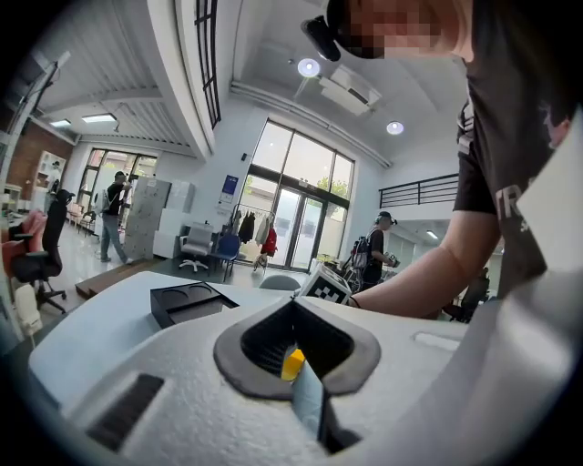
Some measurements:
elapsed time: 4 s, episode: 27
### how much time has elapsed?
4 s

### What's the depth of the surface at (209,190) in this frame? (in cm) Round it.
300 cm

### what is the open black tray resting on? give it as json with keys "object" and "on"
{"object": "open black tray", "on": "light-coloured table"}

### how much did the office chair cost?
can't tell from a photo

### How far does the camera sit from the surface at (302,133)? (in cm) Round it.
407 cm

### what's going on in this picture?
a fisheye view from a gripper over a light table in a big, bright room, with someone leaning in close on the right and other people standing further back.

